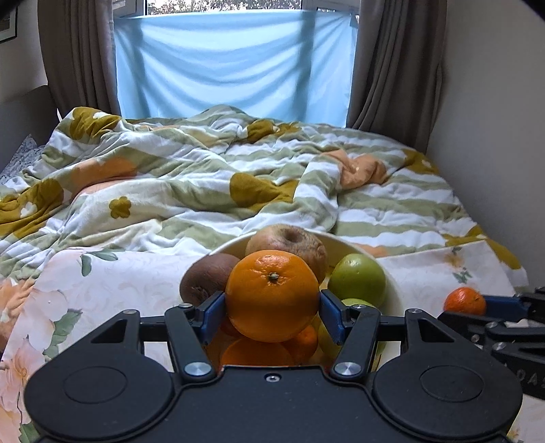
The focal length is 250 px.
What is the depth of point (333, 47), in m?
1.020
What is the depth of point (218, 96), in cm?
120.4
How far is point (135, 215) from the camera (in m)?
0.576
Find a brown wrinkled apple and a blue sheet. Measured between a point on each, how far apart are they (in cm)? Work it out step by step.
Brown wrinkled apple: at (281, 237), depth: about 21.0 cm
Blue sheet: at (284, 65), depth: about 110.0 cm
Difference in the image plane: about 90.1 cm
Depth difference = 110.0 - 21.0 = 89.0 cm
Distance = sqrt(difference in the image plane^2 + depth difference^2) = sqrt(90.1^2 + 89.0^2) = 126.6 cm
